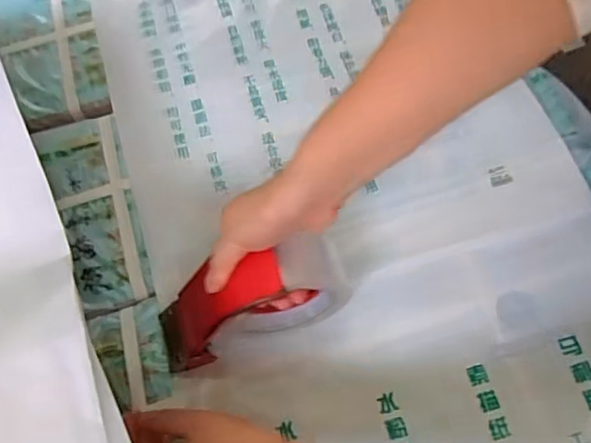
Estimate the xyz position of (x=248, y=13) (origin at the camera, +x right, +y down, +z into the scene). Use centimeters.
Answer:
(-5.2, -22.9, 67.5)

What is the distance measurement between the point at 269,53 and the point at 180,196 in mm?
183

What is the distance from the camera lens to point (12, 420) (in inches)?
11.95

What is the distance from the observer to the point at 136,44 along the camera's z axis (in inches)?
26.31

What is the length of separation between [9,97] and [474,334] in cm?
41.4

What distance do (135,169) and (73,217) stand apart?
7.5cm

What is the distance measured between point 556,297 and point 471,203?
110mm

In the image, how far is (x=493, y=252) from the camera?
1.786 feet

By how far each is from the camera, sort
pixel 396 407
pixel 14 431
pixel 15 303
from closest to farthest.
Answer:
1. pixel 14 431
2. pixel 15 303
3. pixel 396 407

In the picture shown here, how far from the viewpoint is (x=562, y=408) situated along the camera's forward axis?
1.607 feet

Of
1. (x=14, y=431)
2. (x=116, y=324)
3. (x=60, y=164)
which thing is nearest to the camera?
(x=14, y=431)

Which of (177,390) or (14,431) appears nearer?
(14,431)

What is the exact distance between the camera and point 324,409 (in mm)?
508

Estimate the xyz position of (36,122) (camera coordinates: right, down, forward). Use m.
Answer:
(-0.277, -0.106, 0.656)

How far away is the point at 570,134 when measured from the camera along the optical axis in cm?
57.6

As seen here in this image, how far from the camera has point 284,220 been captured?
40.4 cm

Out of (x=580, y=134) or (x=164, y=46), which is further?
(x=164, y=46)

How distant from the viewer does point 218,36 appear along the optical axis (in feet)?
2.158

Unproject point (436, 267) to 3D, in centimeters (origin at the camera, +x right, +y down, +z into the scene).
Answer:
(12.4, 4.1, 54.1)

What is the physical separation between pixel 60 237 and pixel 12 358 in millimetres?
104

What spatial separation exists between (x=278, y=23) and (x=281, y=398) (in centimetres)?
39.5

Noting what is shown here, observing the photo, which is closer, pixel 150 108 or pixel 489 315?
pixel 489 315

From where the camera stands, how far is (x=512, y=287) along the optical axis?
53.3cm
